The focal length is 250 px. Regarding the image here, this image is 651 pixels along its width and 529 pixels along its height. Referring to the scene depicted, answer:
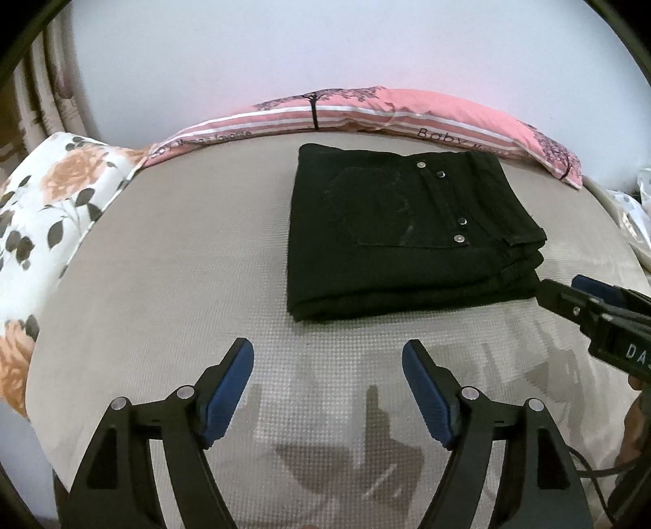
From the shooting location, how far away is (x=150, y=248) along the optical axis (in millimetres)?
257

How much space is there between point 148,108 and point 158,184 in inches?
17.16

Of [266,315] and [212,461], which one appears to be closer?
[212,461]

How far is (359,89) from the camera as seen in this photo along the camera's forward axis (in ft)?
1.20

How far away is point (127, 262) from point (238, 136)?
12.00 inches

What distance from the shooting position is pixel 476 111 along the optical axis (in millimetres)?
329

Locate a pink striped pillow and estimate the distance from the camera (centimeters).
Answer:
(366, 114), 35.7 centimeters

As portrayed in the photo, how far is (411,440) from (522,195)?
39.7cm

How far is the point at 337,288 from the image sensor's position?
6.92 inches

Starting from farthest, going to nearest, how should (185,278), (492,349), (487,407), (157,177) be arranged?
(157,177) > (185,278) > (492,349) > (487,407)

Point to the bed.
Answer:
(163, 285)

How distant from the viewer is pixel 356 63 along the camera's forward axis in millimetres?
422

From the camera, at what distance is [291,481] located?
125mm

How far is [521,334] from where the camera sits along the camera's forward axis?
177 mm

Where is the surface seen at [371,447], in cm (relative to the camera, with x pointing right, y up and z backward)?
(3.0, -11.7, -13.8)

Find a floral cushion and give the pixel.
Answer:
(49,212)

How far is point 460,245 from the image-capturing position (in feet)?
0.66

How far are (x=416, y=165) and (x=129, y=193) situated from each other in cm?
49.1

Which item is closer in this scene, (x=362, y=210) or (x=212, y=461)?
(x=212, y=461)

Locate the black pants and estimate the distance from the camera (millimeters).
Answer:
(407, 232), 217 millimeters

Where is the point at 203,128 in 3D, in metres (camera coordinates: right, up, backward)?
(-0.244, 0.287, -0.387)
